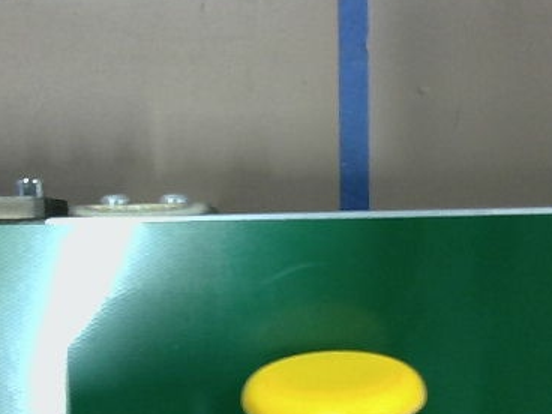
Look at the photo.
<question>i need the depth for the surface at x=350, y=341</question>
<answer>174 mm</answer>
<question>i need the depth for the surface at x=519, y=339</question>
<answer>175 mm</answer>
<question>i need the depth for the surface at x=224, y=180</question>
<answer>239 mm</answer>
<question>i need the depth for the surface at x=491, y=185</question>
<answer>243 mm</answer>
<question>i need the depth for the surface at x=159, y=215</question>
<answer>171 mm</answer>
